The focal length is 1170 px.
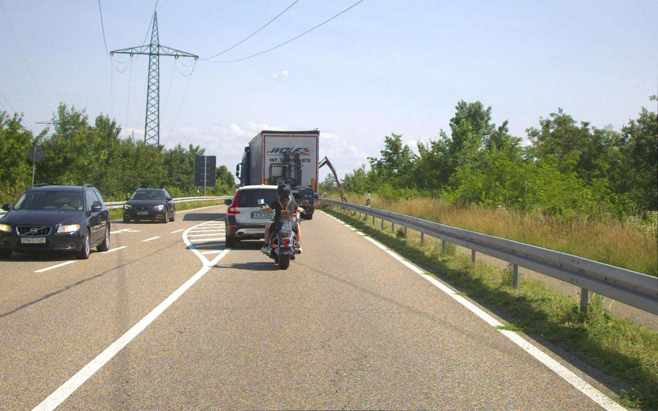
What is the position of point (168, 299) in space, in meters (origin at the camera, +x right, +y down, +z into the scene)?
(-2.06, 1.27, 15.33)

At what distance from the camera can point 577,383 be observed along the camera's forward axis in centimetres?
902

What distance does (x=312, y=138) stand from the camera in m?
52.5

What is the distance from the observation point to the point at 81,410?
7790 mm

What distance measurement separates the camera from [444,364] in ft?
32.1

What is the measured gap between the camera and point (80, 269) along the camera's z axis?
2017 cm

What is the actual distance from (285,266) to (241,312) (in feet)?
26.2

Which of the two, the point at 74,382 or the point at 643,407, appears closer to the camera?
the point at 643,407

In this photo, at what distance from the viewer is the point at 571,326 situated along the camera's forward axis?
1202 cm

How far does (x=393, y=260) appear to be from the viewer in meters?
23.9

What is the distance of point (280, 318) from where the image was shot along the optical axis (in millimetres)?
13321

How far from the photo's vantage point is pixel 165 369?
379 inches

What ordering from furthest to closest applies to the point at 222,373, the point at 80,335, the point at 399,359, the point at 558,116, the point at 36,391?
the point at 558,116 → the point at 80,335 → the point at 399,359 → the point at 222,373 → the point at 36,391

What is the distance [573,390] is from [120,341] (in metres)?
4.61

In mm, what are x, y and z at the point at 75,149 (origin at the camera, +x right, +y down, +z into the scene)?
(-14420, -2934, 67506)

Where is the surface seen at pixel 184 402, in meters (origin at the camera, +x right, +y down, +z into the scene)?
(-0.99, 1.39, 8.18)

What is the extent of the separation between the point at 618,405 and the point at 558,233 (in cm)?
2109

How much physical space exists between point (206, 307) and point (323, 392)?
6.13 metres

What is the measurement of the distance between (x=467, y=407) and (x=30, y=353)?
424 cm

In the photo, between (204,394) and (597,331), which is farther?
(597,331)

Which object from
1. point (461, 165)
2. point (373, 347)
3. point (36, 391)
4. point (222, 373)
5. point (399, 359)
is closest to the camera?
point (36, 391)

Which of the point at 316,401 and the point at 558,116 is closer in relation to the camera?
the point at 316,401

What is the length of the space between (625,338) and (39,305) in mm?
7195
